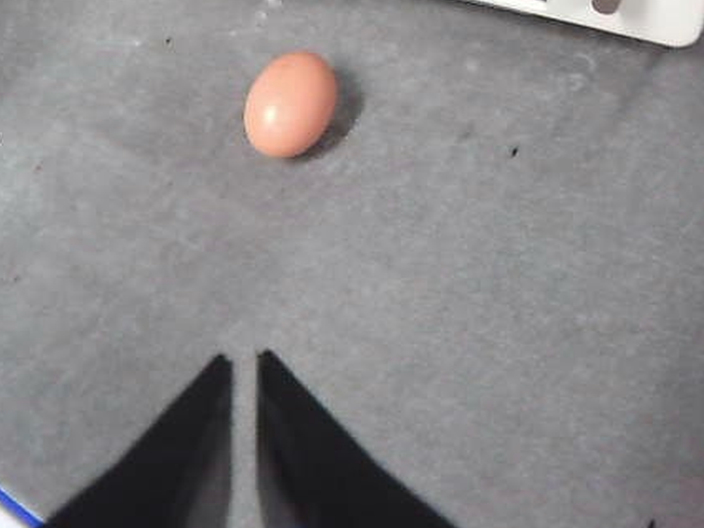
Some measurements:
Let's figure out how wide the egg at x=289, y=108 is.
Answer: 0.044m
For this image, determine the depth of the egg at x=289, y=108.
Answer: 0.366m
